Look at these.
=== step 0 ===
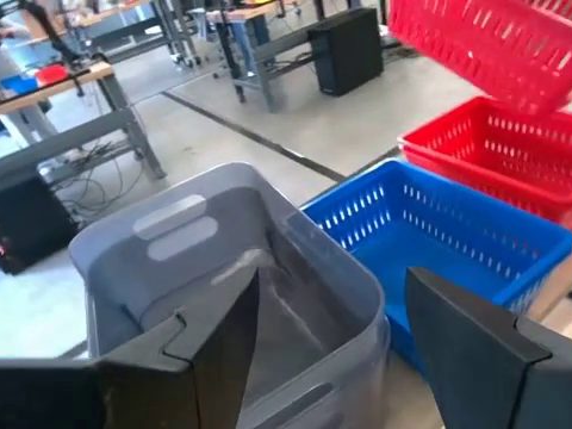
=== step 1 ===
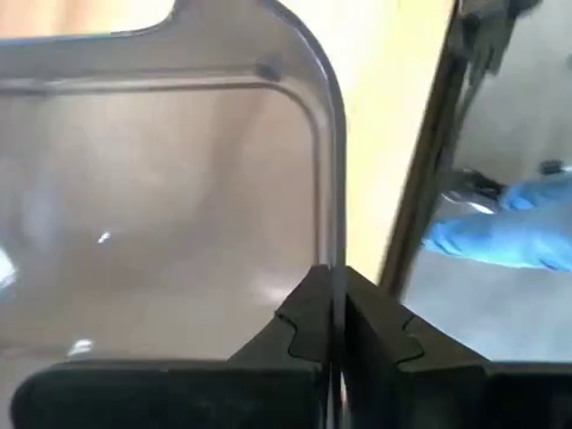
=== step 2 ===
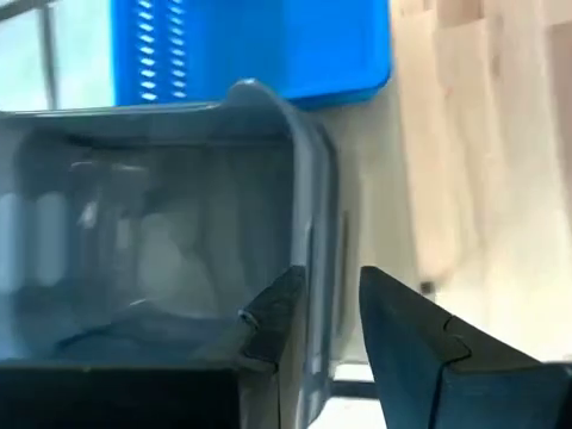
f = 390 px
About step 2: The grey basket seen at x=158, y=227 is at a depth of 0.28 meters.
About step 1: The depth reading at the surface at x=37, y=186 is 0.22 meters.
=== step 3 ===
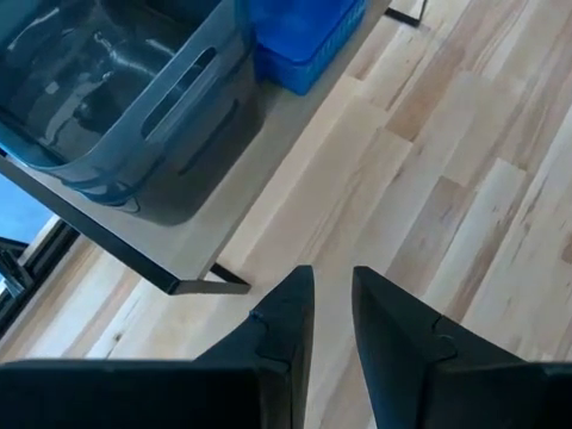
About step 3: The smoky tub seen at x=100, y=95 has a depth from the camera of 0.32 meters.
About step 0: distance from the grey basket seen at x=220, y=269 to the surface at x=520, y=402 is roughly 0.29 meters
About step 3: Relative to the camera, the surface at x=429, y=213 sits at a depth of 0.41 meters.
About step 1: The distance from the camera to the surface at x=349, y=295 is 0.09 meters.
